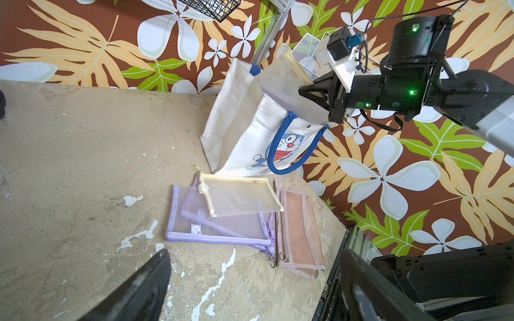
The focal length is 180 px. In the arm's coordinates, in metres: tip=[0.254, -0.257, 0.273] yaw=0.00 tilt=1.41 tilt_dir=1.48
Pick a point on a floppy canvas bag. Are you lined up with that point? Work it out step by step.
Floppy canvas bag: pixel (242, 130)
Going straight down, the gripper lands: below the image
Offset right in the image ~ 0.025 m
Offset up in the image ~ 0.314 m
Image right, in the arm's axes = (cos(yaw), sin(yaw)) = (cos(0.00), sin(0.00)) = (1.000, 0.000)
Image up, in the arm's axes = (-sin(yaw), cos(yaw)) = (0.000, 1.000)
Move = offset right * image right + offset up * image up = 0.025 * (1.000, 0.000) + 0.314 * (0.000, 1.000) = (0.025, 0.314) m
Goal = tip + move = (0.254, -0.257) + (0.025, 0.314) = (0.279, 0.057) m
Distance to move = sqrt(0.025**2 + 0.314**2) = 0.315 m
Lined up (within 0.02 m)? 0.315 >= 0.02, so no
